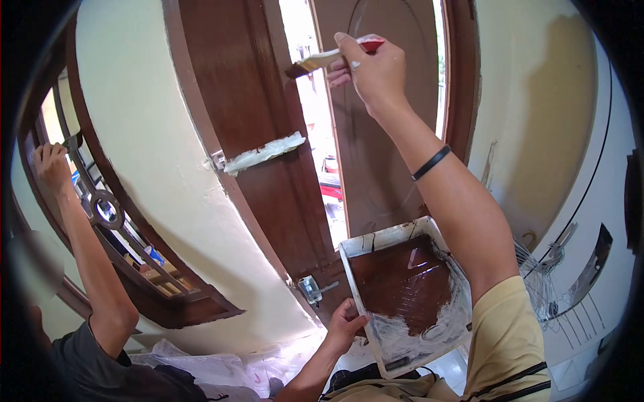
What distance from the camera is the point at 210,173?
1.279 ft

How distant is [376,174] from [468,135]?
45.2 centimetres

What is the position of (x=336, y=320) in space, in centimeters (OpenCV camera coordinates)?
(2.1, 24.3, 37.0)

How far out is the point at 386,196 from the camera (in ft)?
2.029

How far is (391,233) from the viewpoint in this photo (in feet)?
1.752

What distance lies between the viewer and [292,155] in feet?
1.304

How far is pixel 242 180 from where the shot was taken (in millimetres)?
373

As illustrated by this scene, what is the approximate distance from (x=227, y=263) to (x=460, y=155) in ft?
2.988

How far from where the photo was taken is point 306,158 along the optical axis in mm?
416

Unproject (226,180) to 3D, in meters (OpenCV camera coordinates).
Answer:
(-0.219, -0.046, 0.419)

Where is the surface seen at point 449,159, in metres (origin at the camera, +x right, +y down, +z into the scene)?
(0.132, -0.045, 0.189)

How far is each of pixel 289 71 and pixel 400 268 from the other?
21.72 inches

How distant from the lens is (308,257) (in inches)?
23.70

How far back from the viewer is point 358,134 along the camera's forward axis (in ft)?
1.477

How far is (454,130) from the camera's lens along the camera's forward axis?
0.578 meters

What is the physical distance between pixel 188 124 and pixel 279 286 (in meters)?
0.621
